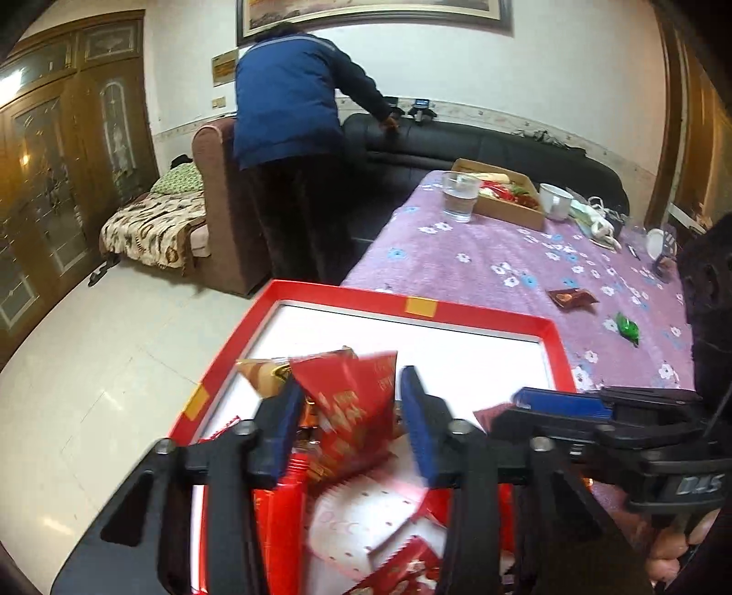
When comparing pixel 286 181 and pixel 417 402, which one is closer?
pixel 417 402

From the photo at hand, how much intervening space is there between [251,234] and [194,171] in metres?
1.201

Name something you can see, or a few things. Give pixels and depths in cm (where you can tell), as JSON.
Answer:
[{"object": "brown-red packet", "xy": [571, 298], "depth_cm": 27.2}, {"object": "purple flowered tablecloth", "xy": [480, 257], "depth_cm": 34.7}, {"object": "small green sweet", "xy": [627, 327]}, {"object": "red tray", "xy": [476, 315], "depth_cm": 21.9}, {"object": "clear cup", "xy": [460, 197]}, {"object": "red foil packet", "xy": [352, 403], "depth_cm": 9.5}]

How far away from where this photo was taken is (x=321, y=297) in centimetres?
25.1

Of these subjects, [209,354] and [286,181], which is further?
[209,354]

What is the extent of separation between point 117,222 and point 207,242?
115.9cm

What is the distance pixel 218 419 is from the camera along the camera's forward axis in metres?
0.167

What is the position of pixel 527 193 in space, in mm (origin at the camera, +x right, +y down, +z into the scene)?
(399, -244, 519)

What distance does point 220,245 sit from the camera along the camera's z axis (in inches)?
48.90

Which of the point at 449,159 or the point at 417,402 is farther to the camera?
the point at 449,159

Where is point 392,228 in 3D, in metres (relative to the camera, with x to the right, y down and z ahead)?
(0.058, -0.106, 0.401)

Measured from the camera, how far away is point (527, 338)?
216 mm

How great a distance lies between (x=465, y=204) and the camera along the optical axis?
16.65 inches

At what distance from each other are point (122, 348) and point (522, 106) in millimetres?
2637

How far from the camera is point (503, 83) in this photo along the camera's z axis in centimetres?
109.6

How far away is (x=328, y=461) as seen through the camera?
11.2cm

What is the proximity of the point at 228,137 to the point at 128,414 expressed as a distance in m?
1.228

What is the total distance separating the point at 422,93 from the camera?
1322mm
